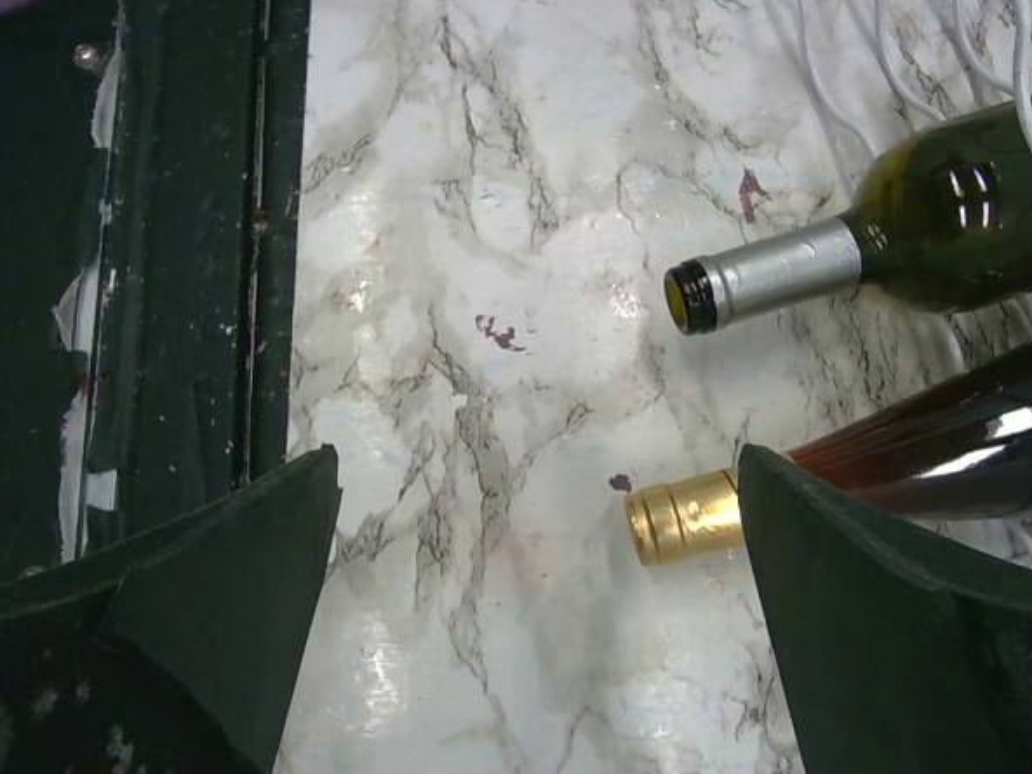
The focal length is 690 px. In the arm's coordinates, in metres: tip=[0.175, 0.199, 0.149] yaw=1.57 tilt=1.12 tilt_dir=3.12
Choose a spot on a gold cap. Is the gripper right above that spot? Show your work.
Gold cap: pixel (683, 519)
Where the gripper would land: (534, 504)
Gap right in the picture ≈ 0.052 m
Gap up in the picture ≈ -0.008 m
Picture right, in the arm's axes = (cos(yaw), sin(yaw)) = (cos(1.57), sin(1.57)) = (0.001, 1.000)
Picture up, in the arm's axes = (-sin(yaw), cos(yaw)) = (-1.000, 0.001)
Move = gap right · picture right + gap up · picture up = 0.052 · (0.001, 1.000) + (-0.008) · (-1.000, 0.001) = (0.008, 0.052) m
Goal = tip + move = (0.175, 0.199) + (0.008, 0.052) = (0.183, 0.251) m
Length of the move = √(0.008² + 0.052²) = 0.053 m
Lined up (within 0.02 m)? 0.053 ≥ 0.02, so no
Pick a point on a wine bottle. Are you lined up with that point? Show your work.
Wine bottle: pixel (958, 223)
Where the gripper would land: (534, 504)
Gap right in the picture ≈ 0.153 m
Gap up in the picture ≈ 0.094 m
Picture right, in the arm's axes = (cos(yaw), sin(yaw)) = (cos(1.57), sin(1.57)) = (0.001, 1.000)
Picture up, in the arm's axes = (-sin(yaw), cos(yaw)) = (-1.000, 0.001)
Move = gap right · picture right + gap up · picture up = 0.153 · (0.001, 1.000) + 0.094 · (-1.000, 0.001) = (-0.094, 0.153) m
Goal = tip + move = (0.175, 0.199) + (-0.094, 0.153) = (0.081, 0.352) m
Length of the move = √((-0.094)² + 0.153²) = 0.180 m
Lined up (within 0.02 m)? 0.180 ≥ 0.02, so no
